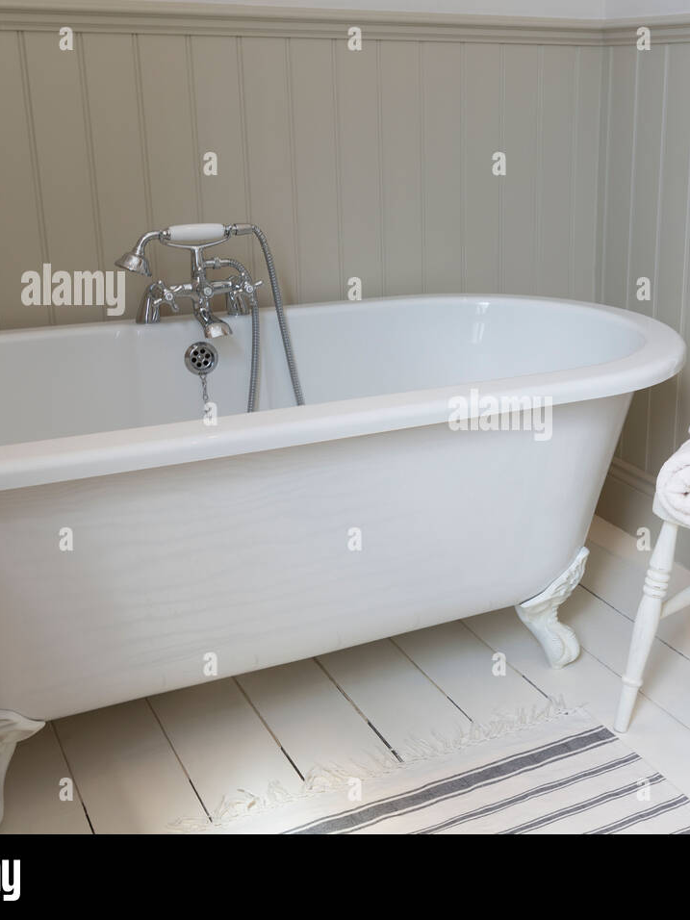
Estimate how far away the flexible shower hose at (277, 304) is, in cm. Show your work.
Edge pixels: (257, 227), (304, 404)
Physical size ≈ 40.4 cm
Size in pixels = √((304 − 257)² + (404 − 227)²) = 183 px
Focal length ≈ 1060 px
Depth = focal length × physical size ÷ size in pixels = 1060 × 40.4 ÷ 183 = 234.0 cm
